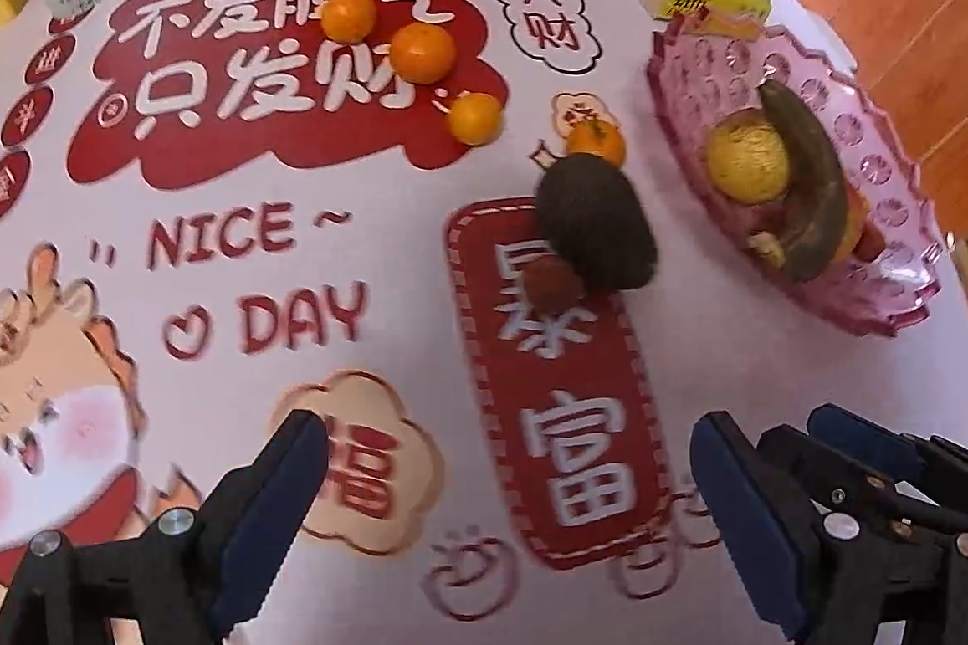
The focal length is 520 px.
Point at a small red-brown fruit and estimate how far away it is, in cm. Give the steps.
Position in the image: (556, 284)
Endpoints: (539, 254), (563, 312)
Span in the image = sqrt((563 - 539)^2 + (312 - 254)^2) = 63 px
Real span: about 3.4 cm
Depth = focal length * real span / span in the image = 520 * 3.4 / 63 = 28.1 cm
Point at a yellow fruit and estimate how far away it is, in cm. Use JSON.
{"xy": [748, 156], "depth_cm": 30.0}
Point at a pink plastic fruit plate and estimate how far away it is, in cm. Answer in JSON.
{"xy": [893, 207], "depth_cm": 33.7}
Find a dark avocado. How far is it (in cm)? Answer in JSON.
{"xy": [594, 232], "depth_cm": 26.2}
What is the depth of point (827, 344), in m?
0.32
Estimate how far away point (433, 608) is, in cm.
21.1
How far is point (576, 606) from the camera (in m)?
0.22
